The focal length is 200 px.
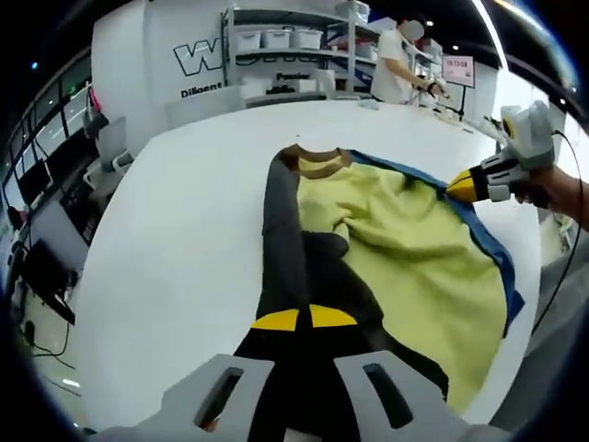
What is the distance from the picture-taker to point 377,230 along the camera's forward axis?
17.9cm

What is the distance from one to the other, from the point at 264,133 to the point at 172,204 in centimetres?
32.9

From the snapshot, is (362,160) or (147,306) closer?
(147,306)

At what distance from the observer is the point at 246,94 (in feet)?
5.34

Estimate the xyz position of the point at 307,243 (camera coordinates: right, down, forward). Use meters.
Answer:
(0.008, 0.019, 0.163)

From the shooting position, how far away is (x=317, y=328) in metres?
0.08

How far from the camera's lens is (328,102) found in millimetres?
941

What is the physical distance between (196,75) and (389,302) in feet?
8.87

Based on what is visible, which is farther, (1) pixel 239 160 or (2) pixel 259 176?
(1) pixel 239 160

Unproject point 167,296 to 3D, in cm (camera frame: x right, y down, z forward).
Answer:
(-12.6, 7.4, 14.7)

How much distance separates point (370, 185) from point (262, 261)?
0.16m

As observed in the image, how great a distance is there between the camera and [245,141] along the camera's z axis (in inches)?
17.33

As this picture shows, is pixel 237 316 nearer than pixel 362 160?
Yes

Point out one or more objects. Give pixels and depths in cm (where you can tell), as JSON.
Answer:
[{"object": "white tabletop", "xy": [184, 230], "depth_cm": 21.4}, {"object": "garment", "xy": [405, 258], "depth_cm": 16.4}, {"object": "person", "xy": [394, 64]}]

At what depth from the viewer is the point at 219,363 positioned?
0.174 feet

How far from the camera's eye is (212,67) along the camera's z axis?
1.66 meters

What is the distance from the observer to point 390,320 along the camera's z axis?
12.7 centimetres

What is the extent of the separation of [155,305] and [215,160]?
30.7 cm
